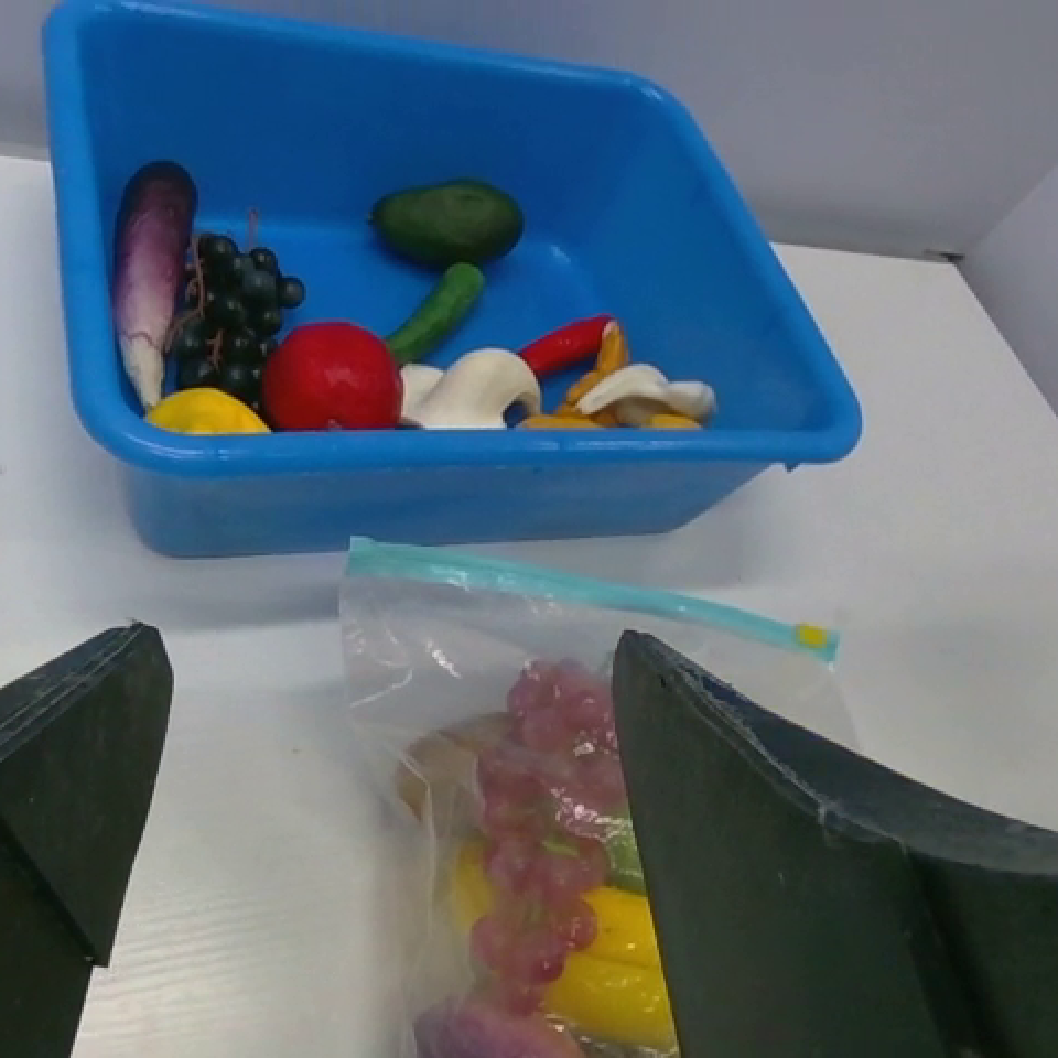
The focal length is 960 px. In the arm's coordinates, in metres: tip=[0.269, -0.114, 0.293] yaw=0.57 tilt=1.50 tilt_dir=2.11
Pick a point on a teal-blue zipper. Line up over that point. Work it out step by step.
Teal-blue zipper: at (380, 560)
Going straight down, the gripper lands at: (190, 978)
Gap right in the image ≈ 0.044 m
Gap up in the image ≈ 0.141 m
Image right, in the arm's axes = (cos(yaw), sin(yaw)) = (cos(0.57), sin(0.57)) = (0.842, 0.540)
Image up, in the arm's axes = (-sin(yaw), cos(yaw)) = (-0.540, 0.842)
Move = gap right · image right + gap up · image up = 0.044 · (0.842, 0.540) + 0.141 · (-0.540, 0.842) = (-0.039, 0.142) m
Target = tip + move = (0.269, -0.114) + (-0.039, 0.142) = (0.230, 0.028) m
Length of the move = √((-0.039)² + 0.142²) = 0.147 m
Already lined up (within 0.02 m)? 0.147 ≥ 0.02, so no
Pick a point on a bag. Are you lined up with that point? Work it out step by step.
Bag: at (477, 633)
Going straight down, the gripper lands at: (190, 978)
Gap right in the image ≈ 0.090 m
Gap up in the image ≈ 0.123 m
Image right, in the arm's axes = (cos(yaw), sin(yaw)) = (cos(0.57), sin(0.57)) = (0.842, 0.540)
Image up, in the arm's axes = (-sin(yaw), cos(yaw)) = (-0.540, 0.842)
Move = gap right · image right + gap up · image up = 0.090 · (0.842, 0.540) + 0.123 · (-0.540, 0.842) = (0.009, 0.152) m
Target = tip + move = (0.269, -0.114) + (0.009, 0.152) = (0.278, 0.038) m
Length of the move = √(0.009² + 0.152²) = 0.152 m
Lined up (within 0.02 m)? 0.152 ≥ 0.02, so no
